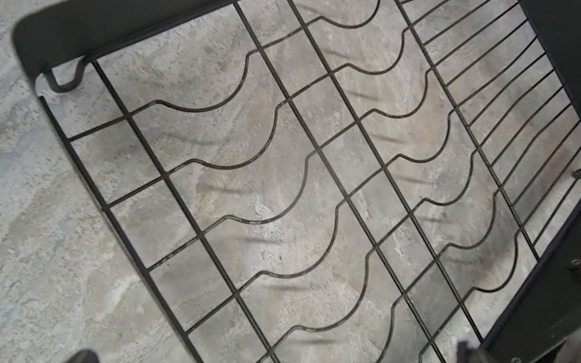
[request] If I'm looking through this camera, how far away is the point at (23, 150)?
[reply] Around 19.0 cm.
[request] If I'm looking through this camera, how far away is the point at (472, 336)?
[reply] Around 30.0 cm.
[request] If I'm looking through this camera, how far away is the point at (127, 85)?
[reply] Around 21.3 cm.
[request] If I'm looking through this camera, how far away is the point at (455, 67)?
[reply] Around 31.9 cm.
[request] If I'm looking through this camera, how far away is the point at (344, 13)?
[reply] Around 27.9 cm.
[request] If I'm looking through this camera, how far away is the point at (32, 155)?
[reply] Around 19.1 cm.
